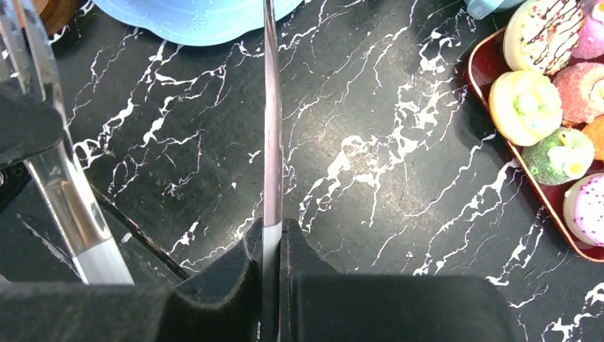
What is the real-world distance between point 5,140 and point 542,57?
0.38m

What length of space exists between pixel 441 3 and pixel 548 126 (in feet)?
0.51

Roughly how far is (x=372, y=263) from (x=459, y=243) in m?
0.09

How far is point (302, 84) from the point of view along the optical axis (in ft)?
1.15

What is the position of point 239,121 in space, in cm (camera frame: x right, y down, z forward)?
(-6.3, -4.8, 35.0)

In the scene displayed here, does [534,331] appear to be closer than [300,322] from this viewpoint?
No

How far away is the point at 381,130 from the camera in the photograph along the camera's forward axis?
352mm

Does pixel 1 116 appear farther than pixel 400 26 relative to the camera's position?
No

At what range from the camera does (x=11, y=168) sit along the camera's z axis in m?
0.34

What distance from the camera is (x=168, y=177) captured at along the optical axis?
13.68 inches

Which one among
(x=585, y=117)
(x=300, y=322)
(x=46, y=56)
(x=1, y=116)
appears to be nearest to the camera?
(x=300, y=322)

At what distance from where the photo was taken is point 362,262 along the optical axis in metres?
0.35

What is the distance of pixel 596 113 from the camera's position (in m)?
0.33

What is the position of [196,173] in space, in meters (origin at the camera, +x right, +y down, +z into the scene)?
(-0.106, 0.003, 0.348)

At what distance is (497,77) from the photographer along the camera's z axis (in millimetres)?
351

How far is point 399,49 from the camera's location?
354 millimetres

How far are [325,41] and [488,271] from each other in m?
0.28

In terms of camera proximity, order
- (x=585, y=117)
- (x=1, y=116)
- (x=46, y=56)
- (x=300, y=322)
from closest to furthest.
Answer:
(x=300, y=322) < (x=1, y=116) < (x=46, y=56) < (x=585, y=117)

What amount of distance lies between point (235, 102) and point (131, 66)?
0.11 metres

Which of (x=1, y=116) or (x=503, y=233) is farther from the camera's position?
(x=503, y=233)

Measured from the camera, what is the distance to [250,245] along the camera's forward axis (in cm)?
10.7

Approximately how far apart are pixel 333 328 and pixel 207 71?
0.35 metres

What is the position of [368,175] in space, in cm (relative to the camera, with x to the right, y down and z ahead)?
(6.6, 0.5, 35.1)
